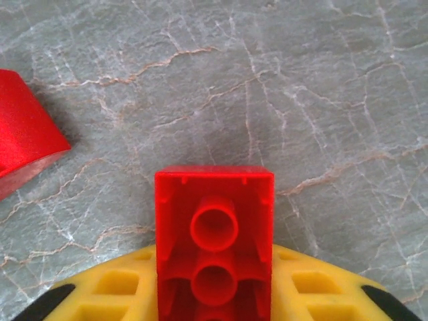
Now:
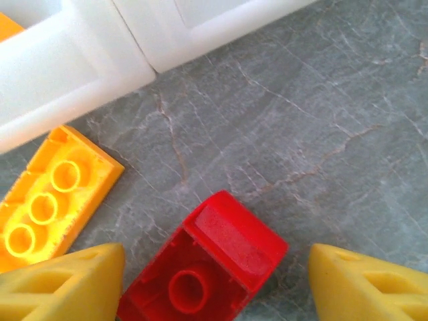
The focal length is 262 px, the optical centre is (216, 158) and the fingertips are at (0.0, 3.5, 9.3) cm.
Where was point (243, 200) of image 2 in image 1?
[44, 91]
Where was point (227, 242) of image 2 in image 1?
out of view
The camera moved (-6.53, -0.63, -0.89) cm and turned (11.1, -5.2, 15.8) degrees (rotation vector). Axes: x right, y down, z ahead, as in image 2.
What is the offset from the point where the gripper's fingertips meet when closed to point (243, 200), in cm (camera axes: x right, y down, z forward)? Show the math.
In image 1: (44, 91)
Lens distortion: small
With the camera's turn undone = (44, 91) rotated by (-11.1, 5.2, -15.8) degrees = (74, 187)
Disparity in x = 74 − 243 = -169 px
Pixels from centre = 74 − 216 = -142 px
Depth = (focal length × move right − pixels from centre × move ahead) / disparity = (262 × (-6.53) − (-142) × (-0.89)) / (-169) = (-1710.86 − 126.38) / (-169) = -1837.24 / (-169) = 10.9 cm
Right of the camera = (x − centre x) × depth / focal length = (243 − 216) × 10.9 / 262 = 1.1 cm
Down from the camera = (y − centre y) × depth / focal length = (200 − 158) × 10.9 / 262 = 1.7 cm
Offset = (right, down, depth) − fingertips = (1.1, 1.7, 10.9) − (0.0, 3.5, 9.3) = (1.1, -1.8, 1.6) cm
Would closing now pinch that exact spot? no
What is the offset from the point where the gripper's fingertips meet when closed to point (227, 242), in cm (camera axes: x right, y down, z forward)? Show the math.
In image 1: out of view, so can't triangulate
Depth ≈ 8.2 cm
Right of the camera = (x − centre x) × depth / focal length = (227 − 216) × 8.2 / 262 = 0.3 cm
Down from the camera = (y − centre y) × depth / focal length = (242 − 158) × 8.2 / 262 = 2.6 cm
Offset = (right, down, depth) − fingertips = (0.3, 2.6, 8.2) − (0.0, 3.5, 9.3) = (0.3, -0.9, -1.1) cm
Would closing now pinch that exact spot? maybe
